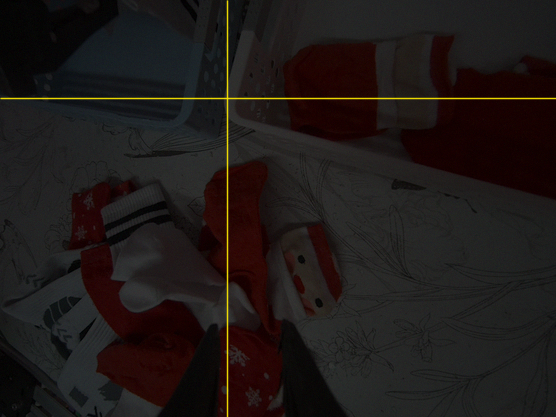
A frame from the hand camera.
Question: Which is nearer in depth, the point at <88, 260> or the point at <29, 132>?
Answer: The point at <88, 260>

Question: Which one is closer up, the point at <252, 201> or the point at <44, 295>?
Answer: The point at <252, 201>

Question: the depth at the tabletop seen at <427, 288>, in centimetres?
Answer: 22.8 cm

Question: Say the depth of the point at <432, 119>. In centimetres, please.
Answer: 20.5 cm

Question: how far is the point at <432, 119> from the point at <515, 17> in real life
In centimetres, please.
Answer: 10.4 cm

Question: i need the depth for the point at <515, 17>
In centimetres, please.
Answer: 21.4 cm

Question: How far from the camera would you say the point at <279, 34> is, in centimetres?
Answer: 20.9 cm

